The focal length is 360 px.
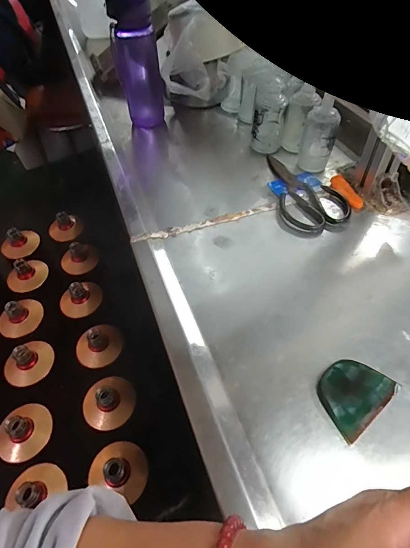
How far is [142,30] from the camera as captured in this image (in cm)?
60.3

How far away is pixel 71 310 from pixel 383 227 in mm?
541

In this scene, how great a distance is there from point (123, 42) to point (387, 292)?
0.574m

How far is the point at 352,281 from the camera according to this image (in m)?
0.474

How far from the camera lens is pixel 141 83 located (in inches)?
25.14

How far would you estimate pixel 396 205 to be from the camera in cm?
55.5

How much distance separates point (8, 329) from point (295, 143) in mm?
629

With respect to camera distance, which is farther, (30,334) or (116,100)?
(116,100)

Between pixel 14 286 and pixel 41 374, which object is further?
pixel 14 286

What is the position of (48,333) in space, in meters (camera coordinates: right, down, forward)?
(-0.287, 0.108, 0.650)

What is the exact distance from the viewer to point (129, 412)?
0.538 m

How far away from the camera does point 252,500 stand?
30.2 cm

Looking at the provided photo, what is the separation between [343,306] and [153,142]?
48.5 cm

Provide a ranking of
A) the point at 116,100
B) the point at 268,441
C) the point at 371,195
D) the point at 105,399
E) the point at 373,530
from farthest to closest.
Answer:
1. the point at 116,100
2. the point at 371,195
3. the point at 105,399
4. the point at 268,441
5. the point at 373,530

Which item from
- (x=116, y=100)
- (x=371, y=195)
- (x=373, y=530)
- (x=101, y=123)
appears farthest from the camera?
(x=116, y=100)

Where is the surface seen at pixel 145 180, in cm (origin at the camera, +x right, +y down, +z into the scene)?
(-10.8, -17.0, 64.1)

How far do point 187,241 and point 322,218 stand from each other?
0.208m

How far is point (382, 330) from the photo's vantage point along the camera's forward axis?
418mm

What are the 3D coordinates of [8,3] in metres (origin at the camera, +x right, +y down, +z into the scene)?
(-0.742, -1.022, 1.298)

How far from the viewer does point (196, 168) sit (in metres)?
0.683

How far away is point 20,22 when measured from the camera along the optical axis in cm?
131.0

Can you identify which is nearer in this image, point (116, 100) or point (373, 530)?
point (373, 530)

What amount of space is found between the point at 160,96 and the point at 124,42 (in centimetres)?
11.6
